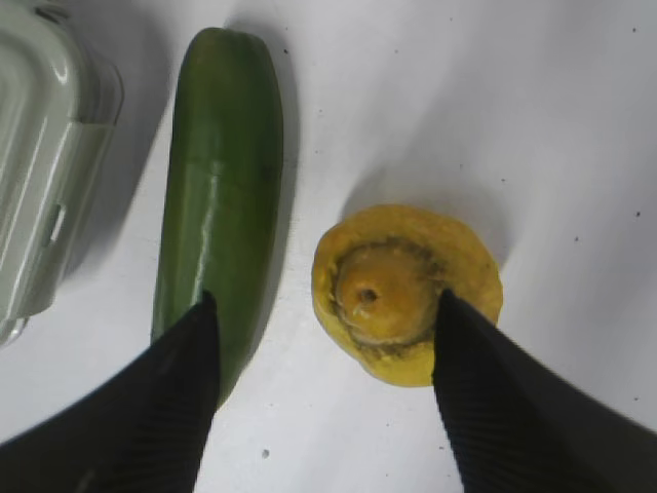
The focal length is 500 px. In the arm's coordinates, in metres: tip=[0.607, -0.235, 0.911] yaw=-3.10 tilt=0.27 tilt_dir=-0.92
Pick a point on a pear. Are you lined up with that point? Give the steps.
Pear: at (406, 291)
Spot straight below the gripper: (337, 299)
Gap right in the image ≈ 0.019 m
Gap up in the image ≈ 0.003 m
Image right, in the arm's axes = (cos(yaw), sin(yaw)) = (cos(-3.10), sin(-3.10)) = (-0.999, -0.042)
Image up, in the arm's axes = (-sin(yaw), cos(yaw)) = (0.042, -0.999)
Move = gap right · image right + gap up · image up = 0.019 · (-0.999, -0.042) + 0.003 · (0.042, -0.999) = (-0.019, -0.004) m
Goal = tip + move = (0.607, -0.235) + (-0.019, -0.004) = (0.588, -0.239) m
Length of the move = √((-0.019)² + (-0.004)²) = 0.019 m
Lined up (within 0.02 m)? 0.019 < 0.02, so yes
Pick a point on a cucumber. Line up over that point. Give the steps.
Cucumber: at (221, 185)
Spot straight below the gripper: (337, 299)
Gap right in the image ≈ -0.051 m
Gap up in the image ≈ 0.026 m
Image right, in the arm's axes = (cos(yaw), sin(yaw)) = (cos(-3.10), sin(-3.10)) = (-0.999, -0.042)
Image up, in the arm's axes = (-sin(yaw), cos(yaw)) = (0.042, -0.999)
Move = gap right · image right + gap up · image up = -0.051 · (-0.999, -0.042) + 0.026 · (0.042, -0.999) = (0.052, -0.024) m
Goal = tip + move = (0.607, -0.235) + (0.052, -0.024) = (0.659, -0.259) m
Length of the move = √(0.052² + (-0.024)²) = 0.057 m
Already lined up (within 0.02 m)? 0.057 ≥ 0.02, so no
